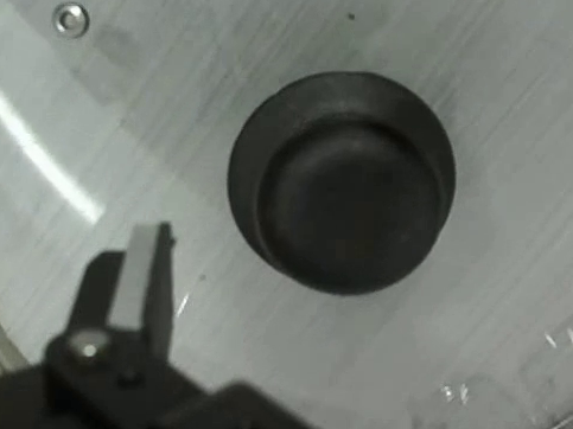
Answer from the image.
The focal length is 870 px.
Q: what depth is the spot at pixel <266, 414> at
Use inches.
A: 3.8 in
Q: Of the spot at pixel <376, 235> and the spot at pixel <174, 136>, which is a longer way from the camera?
A: the spot at pixel <174, 136>
Q: Does the spot at pixel <288, 104> fall at a range of less than 13 in from the camera? (yes/no)
A: yes
Q: how far away is the spot at pixel <413, 404> from the camera in this shot
Use inches.
A: 12.0 in
Q: the depth at the spot at pixel <216, 296>? Use inches.
A: 11.4 in
